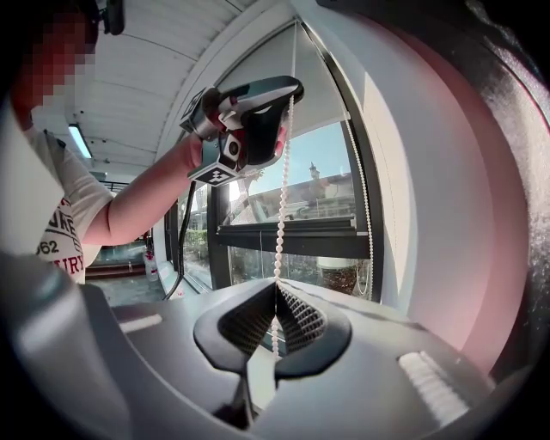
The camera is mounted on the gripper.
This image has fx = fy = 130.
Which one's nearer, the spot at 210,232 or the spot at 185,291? spot at 210,232
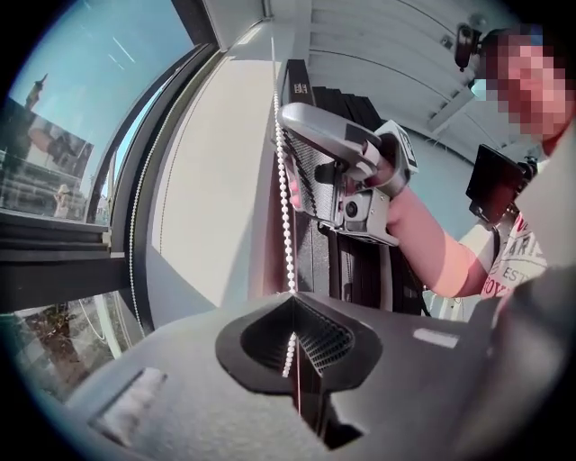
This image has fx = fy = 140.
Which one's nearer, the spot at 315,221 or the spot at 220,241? spot at 220,241
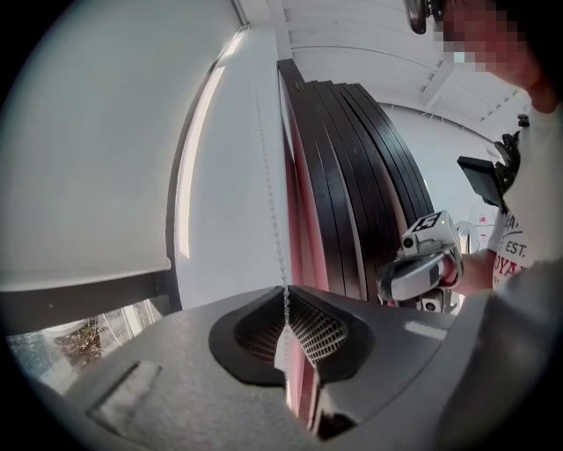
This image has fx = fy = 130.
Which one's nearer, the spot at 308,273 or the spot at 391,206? spot at 308,273
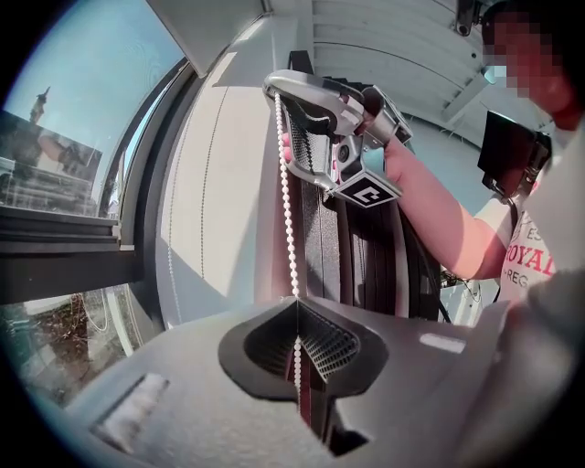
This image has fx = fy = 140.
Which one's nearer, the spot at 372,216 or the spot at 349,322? spot at 349,322
